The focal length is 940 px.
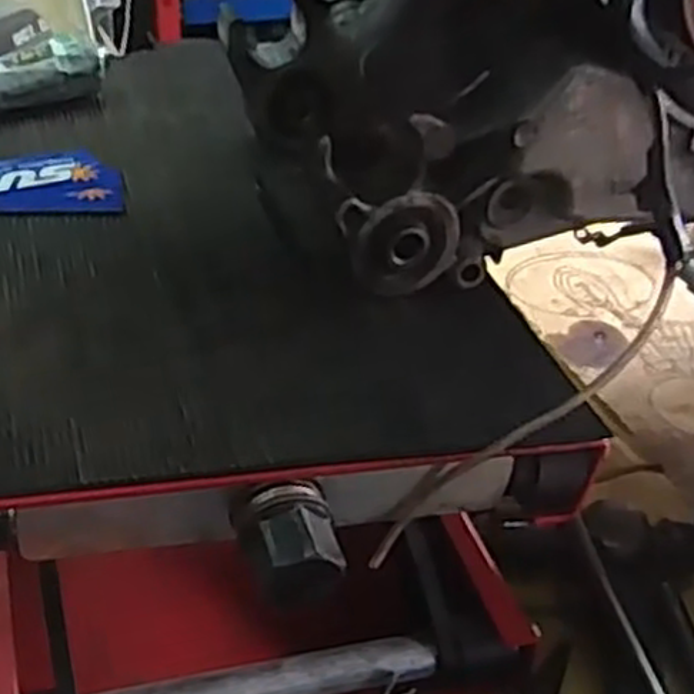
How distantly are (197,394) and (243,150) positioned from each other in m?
0.192

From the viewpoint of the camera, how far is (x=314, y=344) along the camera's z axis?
342 mm

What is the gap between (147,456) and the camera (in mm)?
279

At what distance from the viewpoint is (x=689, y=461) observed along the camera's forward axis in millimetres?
547

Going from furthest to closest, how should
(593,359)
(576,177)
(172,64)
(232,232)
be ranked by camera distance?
1. (593,359)
2. (172,64)
3. (232,232)
4. (576,177)

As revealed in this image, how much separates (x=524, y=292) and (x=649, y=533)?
0.841 ft

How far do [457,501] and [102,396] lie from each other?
124mm

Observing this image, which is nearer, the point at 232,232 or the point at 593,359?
the point at 232,232

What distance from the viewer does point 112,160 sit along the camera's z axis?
0.442 metres

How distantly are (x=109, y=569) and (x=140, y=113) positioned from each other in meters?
0.232

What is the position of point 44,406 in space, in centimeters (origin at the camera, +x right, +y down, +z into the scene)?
(-9.4, 1.8, 28.7)

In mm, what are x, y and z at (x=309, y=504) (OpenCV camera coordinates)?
(-12, 49, 287)

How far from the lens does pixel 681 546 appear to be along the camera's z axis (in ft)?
1.476

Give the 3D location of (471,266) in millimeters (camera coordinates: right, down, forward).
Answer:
(47, -29, 380)

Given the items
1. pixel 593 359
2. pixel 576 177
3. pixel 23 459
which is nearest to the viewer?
pixel 23 459

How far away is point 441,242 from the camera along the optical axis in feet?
1.200

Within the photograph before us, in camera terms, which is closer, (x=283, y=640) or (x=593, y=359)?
(x=283, y=640)

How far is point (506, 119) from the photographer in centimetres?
34.4

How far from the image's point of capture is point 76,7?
50.51 inches

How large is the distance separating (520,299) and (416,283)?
314 millimetres

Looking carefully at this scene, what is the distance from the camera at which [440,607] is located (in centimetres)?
39.7

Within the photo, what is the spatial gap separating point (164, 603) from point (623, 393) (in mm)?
324

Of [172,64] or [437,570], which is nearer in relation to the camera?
[437,570]
